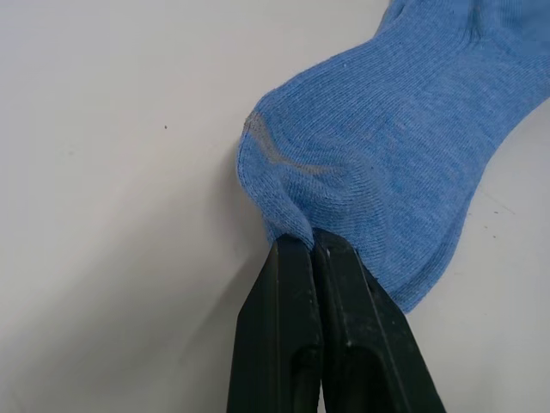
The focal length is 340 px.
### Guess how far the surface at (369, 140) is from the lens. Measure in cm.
12.0 centimetres.

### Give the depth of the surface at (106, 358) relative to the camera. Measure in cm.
8.8 centimetres.

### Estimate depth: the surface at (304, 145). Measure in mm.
113 millimetres.

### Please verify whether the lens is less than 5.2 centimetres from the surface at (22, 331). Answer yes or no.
No.

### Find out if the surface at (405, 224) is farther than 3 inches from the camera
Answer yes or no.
Yes.

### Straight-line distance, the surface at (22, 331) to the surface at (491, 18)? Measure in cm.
22.5 centimetres.

